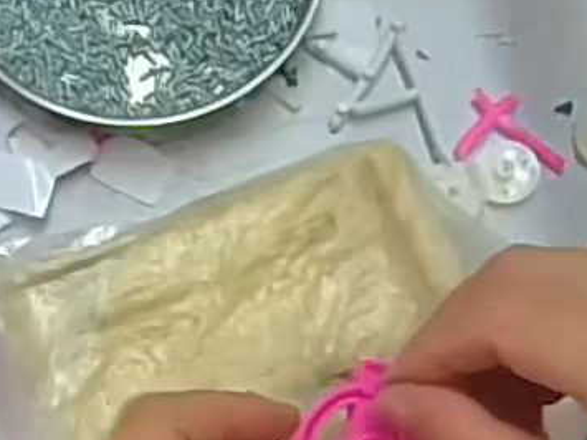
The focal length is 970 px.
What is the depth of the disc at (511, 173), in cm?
35.5
